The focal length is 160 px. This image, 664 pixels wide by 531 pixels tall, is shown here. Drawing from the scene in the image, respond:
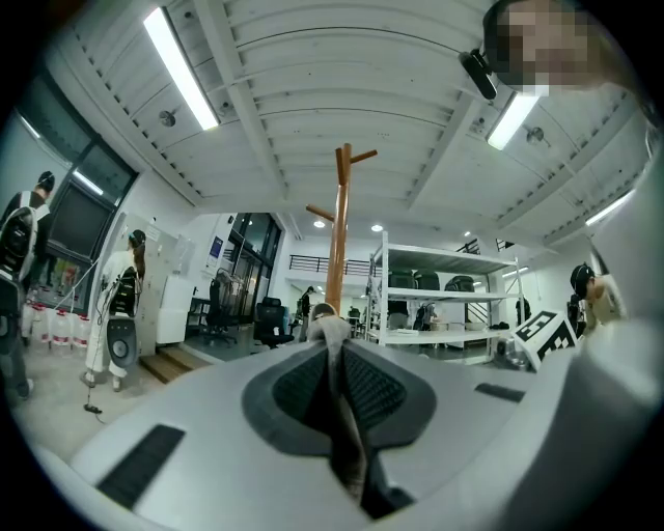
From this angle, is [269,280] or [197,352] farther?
[269,280]

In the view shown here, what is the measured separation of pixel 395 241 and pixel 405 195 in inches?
149.84

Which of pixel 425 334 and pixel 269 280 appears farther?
pixel 269 280

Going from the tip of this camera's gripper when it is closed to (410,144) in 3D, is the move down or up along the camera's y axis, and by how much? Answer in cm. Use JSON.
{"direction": "up", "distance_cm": 132.6}

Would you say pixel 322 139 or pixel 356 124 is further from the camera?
pixel 322 139

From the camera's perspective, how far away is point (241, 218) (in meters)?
4.105

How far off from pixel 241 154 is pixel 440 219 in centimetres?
296.1

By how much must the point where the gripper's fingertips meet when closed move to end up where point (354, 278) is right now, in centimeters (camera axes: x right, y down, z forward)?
(79.9, 44.5, 577.7)

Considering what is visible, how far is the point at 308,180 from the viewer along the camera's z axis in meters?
2.002

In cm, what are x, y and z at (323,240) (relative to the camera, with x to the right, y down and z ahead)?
(-40.0, -102.4, 622.8)

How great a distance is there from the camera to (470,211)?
2.055 meters

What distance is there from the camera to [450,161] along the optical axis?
136.6 centimetres

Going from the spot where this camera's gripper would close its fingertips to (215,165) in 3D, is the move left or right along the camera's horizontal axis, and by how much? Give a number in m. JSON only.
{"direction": "left", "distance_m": 1.660}

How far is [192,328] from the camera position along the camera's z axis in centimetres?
227.1

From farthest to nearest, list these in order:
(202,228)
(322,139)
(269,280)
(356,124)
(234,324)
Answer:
(269,280), (234,324), (202,228), (322,139), (356,124)

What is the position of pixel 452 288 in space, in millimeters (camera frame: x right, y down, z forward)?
(1399, 275, 1558)

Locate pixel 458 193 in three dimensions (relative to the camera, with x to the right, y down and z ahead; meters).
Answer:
(1.812, -1.048, 1.794)

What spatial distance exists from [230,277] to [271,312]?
1.990 m

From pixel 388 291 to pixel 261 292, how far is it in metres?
4.762

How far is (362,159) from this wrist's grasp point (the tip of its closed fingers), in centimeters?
49.6

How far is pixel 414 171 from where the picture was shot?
1625 mm

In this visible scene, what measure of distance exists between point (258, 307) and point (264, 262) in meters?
2.990

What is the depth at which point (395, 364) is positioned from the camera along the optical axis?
68mm

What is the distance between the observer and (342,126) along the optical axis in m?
1.226

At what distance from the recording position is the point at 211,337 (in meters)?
2.387

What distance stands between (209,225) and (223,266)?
135.9cm

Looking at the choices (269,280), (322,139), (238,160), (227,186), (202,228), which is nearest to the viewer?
(322,139)
